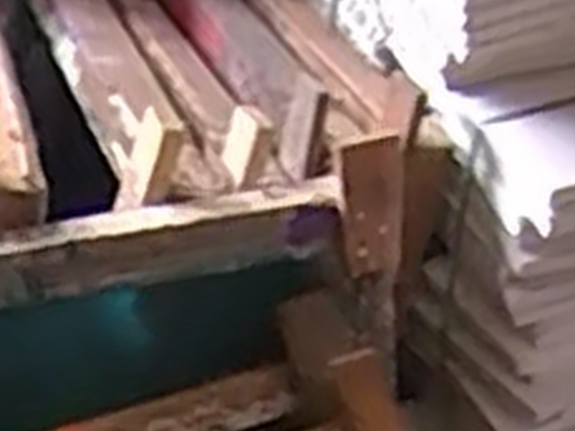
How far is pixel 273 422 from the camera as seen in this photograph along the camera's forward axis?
30.41 inches

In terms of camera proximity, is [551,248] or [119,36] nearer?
[551,248]

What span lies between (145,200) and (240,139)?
67 millimetres

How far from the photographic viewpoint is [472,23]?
799 mm

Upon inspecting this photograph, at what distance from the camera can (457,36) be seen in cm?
81.9

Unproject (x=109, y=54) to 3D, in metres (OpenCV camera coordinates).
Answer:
(-0.114, -0.104, 0.944)

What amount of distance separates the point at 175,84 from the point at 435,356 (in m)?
0.24

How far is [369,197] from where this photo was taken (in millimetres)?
755

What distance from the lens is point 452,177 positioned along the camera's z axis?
850mm

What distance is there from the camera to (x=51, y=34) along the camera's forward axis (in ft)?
3.22

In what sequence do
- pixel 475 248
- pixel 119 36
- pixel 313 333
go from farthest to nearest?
pixel 119 36, pixel 475 248, pixel 313 333

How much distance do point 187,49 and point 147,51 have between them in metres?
0.03

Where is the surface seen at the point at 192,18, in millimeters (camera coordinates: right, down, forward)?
(-64, -135, 1003)

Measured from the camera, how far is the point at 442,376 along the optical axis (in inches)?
34.78

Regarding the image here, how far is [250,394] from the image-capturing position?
0.76m

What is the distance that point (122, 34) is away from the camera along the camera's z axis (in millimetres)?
972

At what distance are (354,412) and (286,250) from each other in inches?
3.63

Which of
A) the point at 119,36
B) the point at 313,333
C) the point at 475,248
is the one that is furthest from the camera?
the point at 119,36

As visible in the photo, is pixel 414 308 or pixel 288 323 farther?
pixel 414 308

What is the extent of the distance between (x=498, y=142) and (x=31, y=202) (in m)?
0.26

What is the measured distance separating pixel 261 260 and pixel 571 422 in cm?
24.7

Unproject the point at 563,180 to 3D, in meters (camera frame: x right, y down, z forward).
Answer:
(0.148, -0.019, 0.766)
